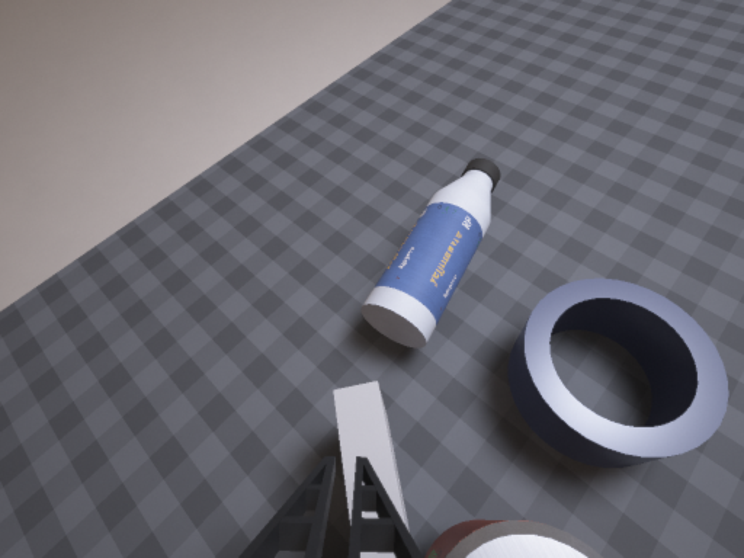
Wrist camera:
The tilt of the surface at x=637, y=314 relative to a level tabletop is 89 deg.
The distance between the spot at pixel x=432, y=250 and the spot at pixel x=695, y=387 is 164 millimeters.
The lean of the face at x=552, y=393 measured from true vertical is 89 deg.
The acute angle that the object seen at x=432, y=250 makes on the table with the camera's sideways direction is 60 deg.
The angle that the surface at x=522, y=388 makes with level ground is 90 deg.
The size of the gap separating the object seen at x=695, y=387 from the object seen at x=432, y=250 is 51 millimeters.
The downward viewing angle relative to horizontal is 58 deg.
